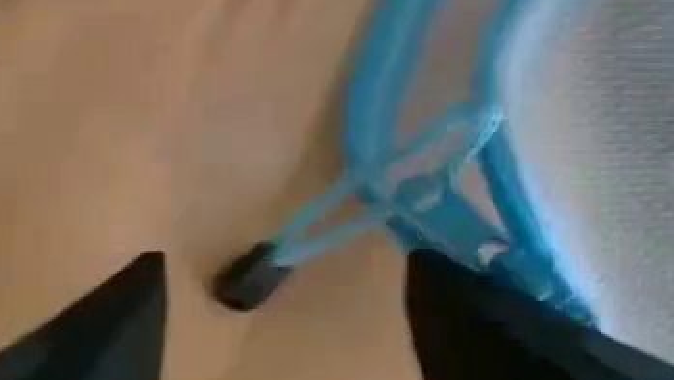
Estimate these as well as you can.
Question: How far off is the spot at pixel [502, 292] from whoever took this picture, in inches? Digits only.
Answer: 3.6

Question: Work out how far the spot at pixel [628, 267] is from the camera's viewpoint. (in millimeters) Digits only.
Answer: 187

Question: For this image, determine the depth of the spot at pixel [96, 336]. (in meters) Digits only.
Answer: 0.069

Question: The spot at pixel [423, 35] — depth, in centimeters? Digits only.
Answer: 17.8

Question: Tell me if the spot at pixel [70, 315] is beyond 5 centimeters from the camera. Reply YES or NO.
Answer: YES.

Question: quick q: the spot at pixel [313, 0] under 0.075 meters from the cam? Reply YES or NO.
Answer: NO.

